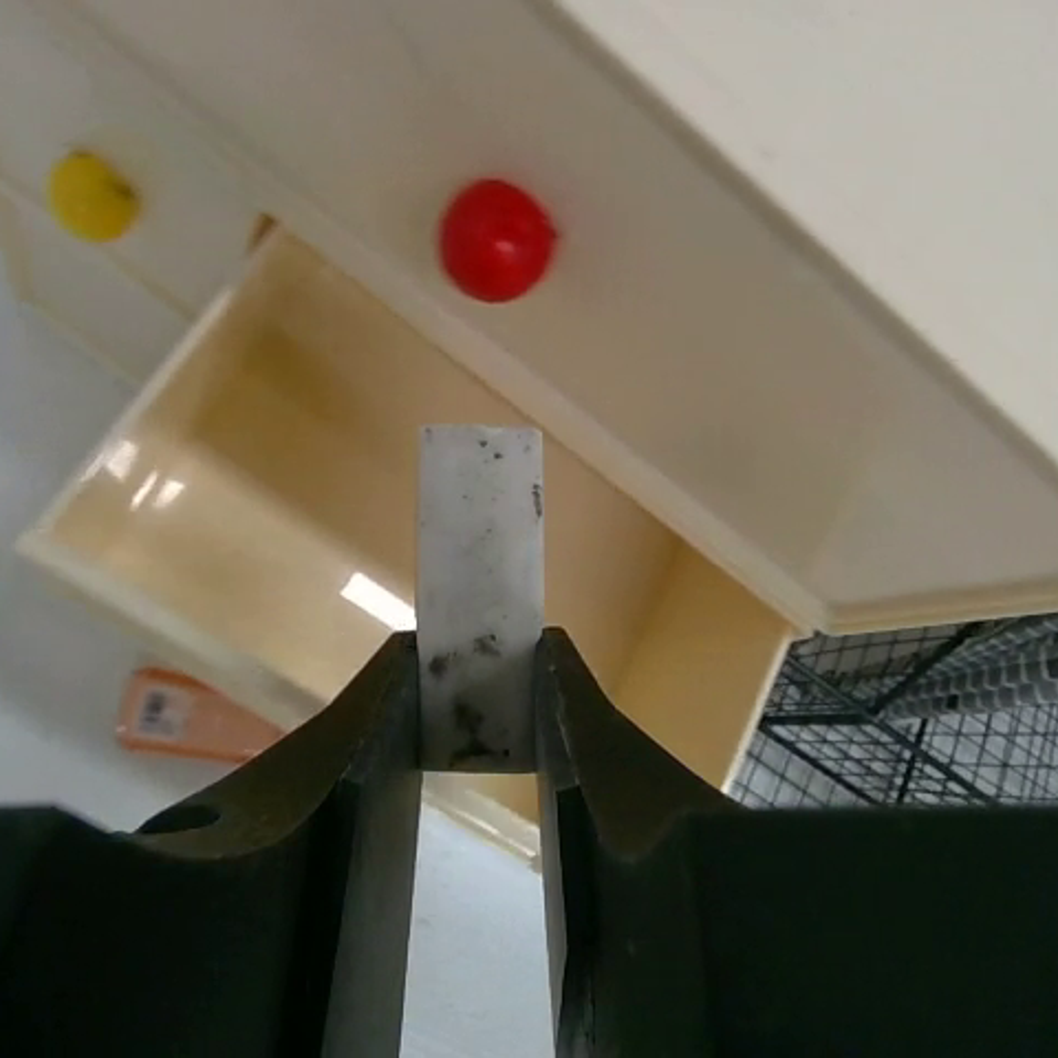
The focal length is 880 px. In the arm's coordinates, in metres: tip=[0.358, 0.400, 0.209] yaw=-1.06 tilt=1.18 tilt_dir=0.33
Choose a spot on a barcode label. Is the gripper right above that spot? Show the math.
Barcode label: pixel (164, 710)
Where the gripper would land: (483, 647)
Offset right in the picture: about -0.044 m
Offset up in the picture: about -0.001 m
Picture right, in the arm's axes = (cos(yaw), sin(yaw)) = (cos(-1.06), sin(-1.06)) = (0.489, -0.872)
Picture up, in the arm's axes = (-sin(yaw), cos(yaw)) = (0.872, 0.489)
Move = offset right * picture right + offset up * picture up = -0.044 * (0.489, -0.872) + (-0.001) * (0.872, 0.489) = (-0.022, 0.038) m
Target = tip + move = (0.358, 0.400) + (-0.022, 0.038) = (0.336, 0.438) m
Length of the move = sqrt((-0.022)^2 + 0.038^2) = 0.044 m
Lined up (within 0.02 m)? 0.044 >= 0.02, so no
